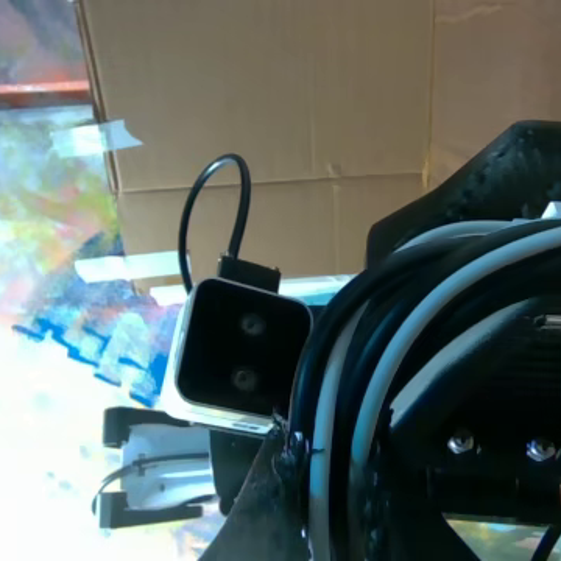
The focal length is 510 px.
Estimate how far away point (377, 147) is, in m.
0.941
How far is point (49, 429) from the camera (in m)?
1.136
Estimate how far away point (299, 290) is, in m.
1.048
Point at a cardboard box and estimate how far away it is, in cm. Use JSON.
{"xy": [282, 83], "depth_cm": 89.1}
